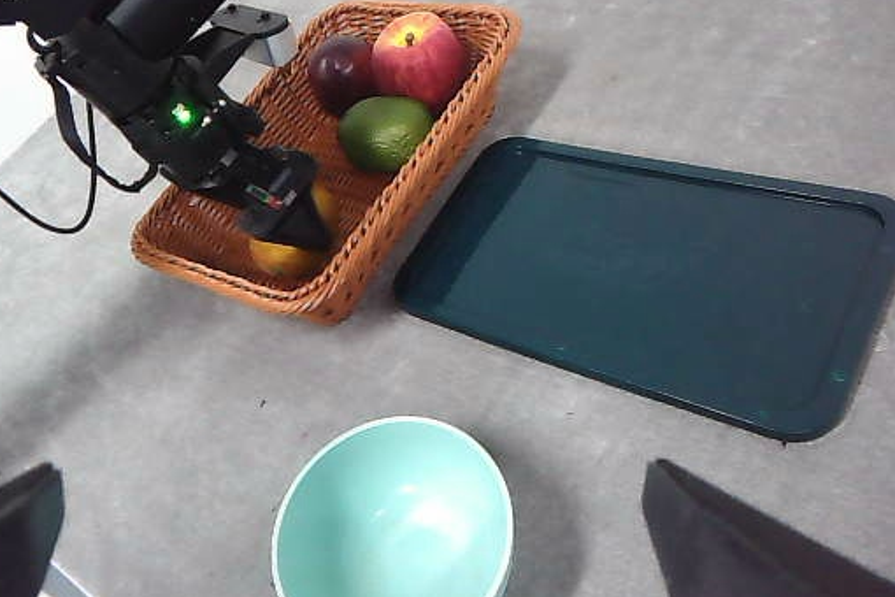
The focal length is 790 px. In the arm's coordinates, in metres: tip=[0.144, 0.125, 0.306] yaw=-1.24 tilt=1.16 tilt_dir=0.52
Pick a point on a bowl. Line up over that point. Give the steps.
Bowl: at (392, 541)
Spot straight below the gripper: below the image
Error right in the image ≈ -0.091 m
Error up in the image ≈ 0.131 m
Image right, in the arm's axes = (cos(yaw), sin(yaw)) = (cos(-1.24), sin(-1.24)) = (0.325, -0.946)
Image up, in the arm's axes = (-sin(yaw), cos(yaw)) = (0.946, 0.325)
Move = error right × image right + error up × image up = -0.091 × (0.325, -0.946) + 0.131 × (0.946, 0.325) = (0.094, 0.129) m
Target = tip + move = (0.144, 0.125) + (0.094, 0.129) = (0.238, 0.254) m
Length of the move = √(0.094² + 0.129²) = 0.160 m
Lined up to begin with (within 0.02 m)? 0.160 ≥ 0.02, so no
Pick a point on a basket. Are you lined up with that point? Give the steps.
Basket: at (357, 253)
Spot straight below the gripper: below the image
Error right in the image ≈ -0.084 m
Error up in the image ≈ 0.287 m
Image right, in the arm's axes = (cos(yaw), sin(yaw)) = (cos(-1.24), sin(-1.24)) = (0.325, -0.946)
Image up, in the arm's axes = (-sin(yaw), cos(yaw)) = (0.946, 0.325)
Move = error right × image right + error up × image up = -0.084 × (0.325, -0.946) + 0.287 × (0.946, 0.325) = (0.244, 0.173) m
Target = tip + move = (0.144, 0.125) + (0.244, 0.173) = (0.388, 0.298) m
Length of the move = √(0.244² + 0.173²) = 0.299 m
Lined up (within 0.02 m)? 0.299 ≥ 0.02, so no
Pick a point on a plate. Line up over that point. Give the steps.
Plate: at (637, 273)
Spot straight below the gripper: below the image
Error right in the image ≈ 0.070 m
Error up in the image ≈ 0.271 m
Image right, in the arm's axes = (cos(yaw), sin(yaw)) = (cos(-1.24), sin(-1.24)) = (0.325, -0.946)
Image up, in the arm's axes = (-sin(yaw), cos(yaw)) = (0.946, 0.325)
Move = error right × image right + error up × image up = 0.070 × (0.325, -0.946) + 0.271 × (0.946, 0.325) = (0.279, 0.022) m
Target = tip + move = (0.144, 0.125) + (0.279, 0.022) = (0.423, 0.147) m
Length of the move = √(0.279² + 0.022²) = 0.280 m
Lined up to begin with (within 0.02 m)? 0.280 ≥ 0.02, so no
